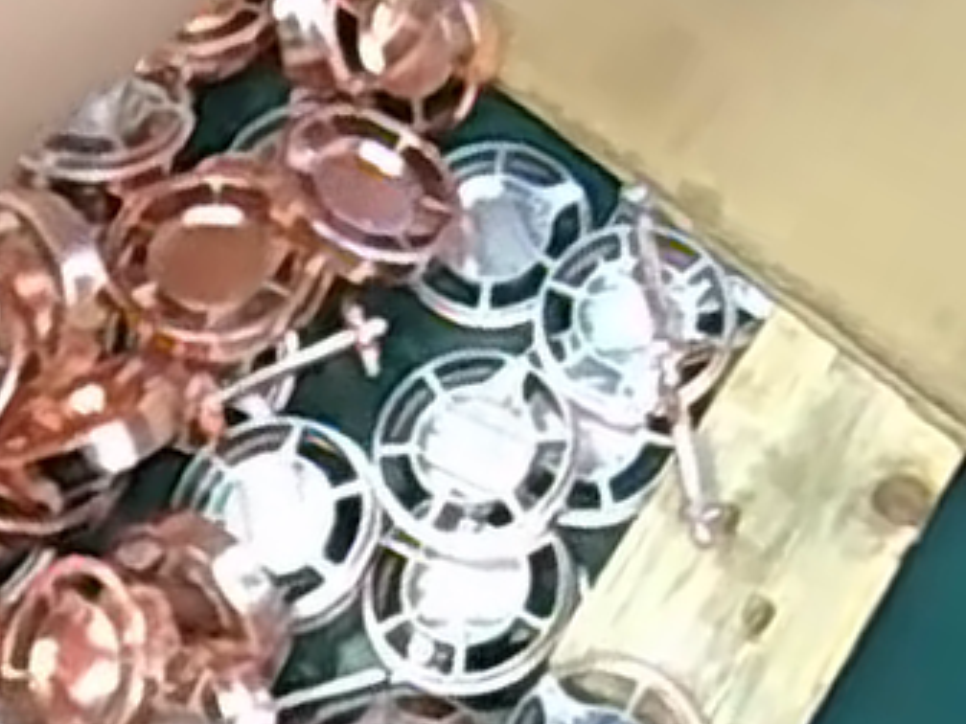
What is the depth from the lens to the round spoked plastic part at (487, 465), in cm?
38.6
